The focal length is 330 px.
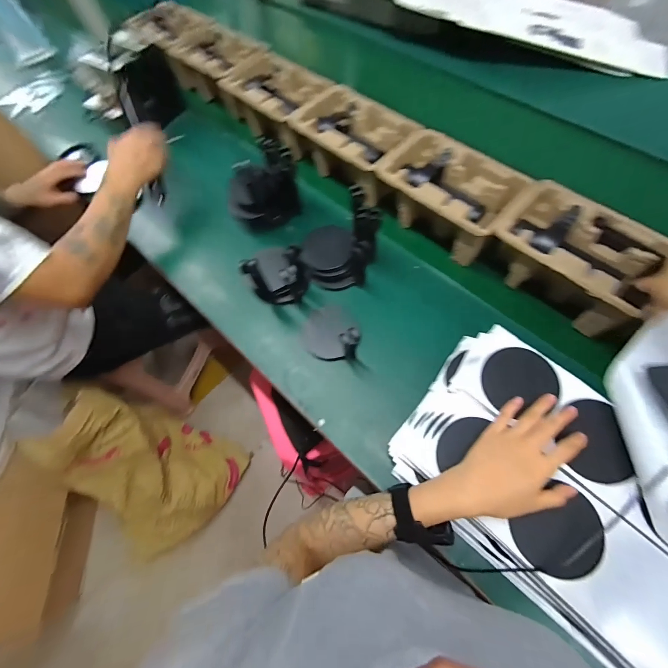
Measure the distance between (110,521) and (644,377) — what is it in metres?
1.54

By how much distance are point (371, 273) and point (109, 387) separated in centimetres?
83.0

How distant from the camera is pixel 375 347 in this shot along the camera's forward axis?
0.57 m

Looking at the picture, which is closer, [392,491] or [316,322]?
[392,491]

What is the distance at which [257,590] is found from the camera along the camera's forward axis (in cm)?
28.2

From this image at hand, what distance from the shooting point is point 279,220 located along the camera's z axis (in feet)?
2.25

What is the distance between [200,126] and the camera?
2.728 ft

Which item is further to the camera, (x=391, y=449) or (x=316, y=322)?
(x=316, y=322)

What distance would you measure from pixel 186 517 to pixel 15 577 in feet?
1.27

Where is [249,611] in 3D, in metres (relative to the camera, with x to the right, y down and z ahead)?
(-0.064, 0.211, 0.251)

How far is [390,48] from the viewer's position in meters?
1.03

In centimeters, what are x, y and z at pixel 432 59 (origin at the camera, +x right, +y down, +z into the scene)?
(29.0, -81.2, 97.6)

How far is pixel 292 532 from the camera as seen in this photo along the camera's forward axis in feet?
1.32

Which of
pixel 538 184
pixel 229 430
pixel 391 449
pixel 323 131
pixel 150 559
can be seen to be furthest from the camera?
pixel 229 430

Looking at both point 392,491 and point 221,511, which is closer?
point 392,491

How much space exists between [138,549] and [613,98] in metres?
1.93

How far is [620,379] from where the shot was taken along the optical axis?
38.5 cm

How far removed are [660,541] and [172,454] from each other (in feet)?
3.67

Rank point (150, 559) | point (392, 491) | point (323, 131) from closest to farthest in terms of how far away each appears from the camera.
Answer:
point (392, 491)
point (323, 131)
point (150, 559)

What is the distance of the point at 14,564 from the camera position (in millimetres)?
816

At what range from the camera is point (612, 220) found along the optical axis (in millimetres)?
487

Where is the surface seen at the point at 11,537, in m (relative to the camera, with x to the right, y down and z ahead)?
(-0.801, 0.505, 0.820)
